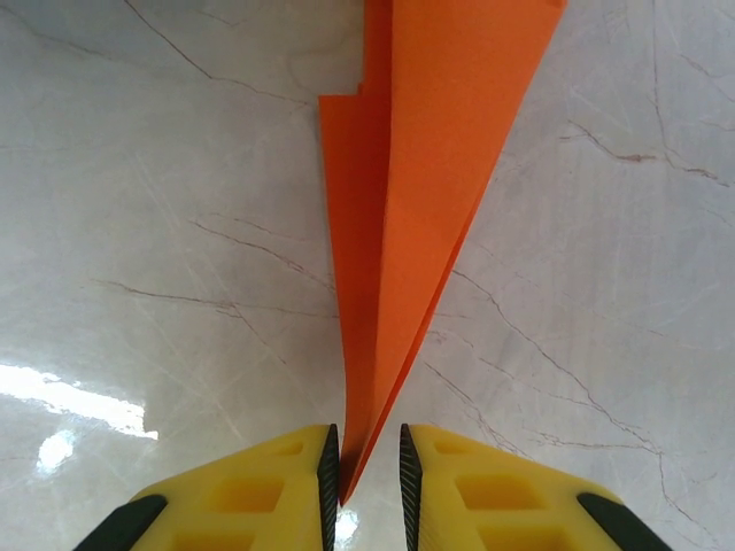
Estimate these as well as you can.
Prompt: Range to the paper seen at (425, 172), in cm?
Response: It's about 10.1 cm away.

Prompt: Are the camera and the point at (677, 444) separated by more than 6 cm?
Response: yep

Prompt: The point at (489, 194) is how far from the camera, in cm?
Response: It's 11.5 cm away.

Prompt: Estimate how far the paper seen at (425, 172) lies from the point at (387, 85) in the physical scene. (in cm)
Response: I get 2.2 cm.

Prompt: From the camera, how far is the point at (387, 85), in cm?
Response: 10.2 cm or so.

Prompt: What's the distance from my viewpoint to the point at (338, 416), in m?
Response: Estimated at 0.111 m.

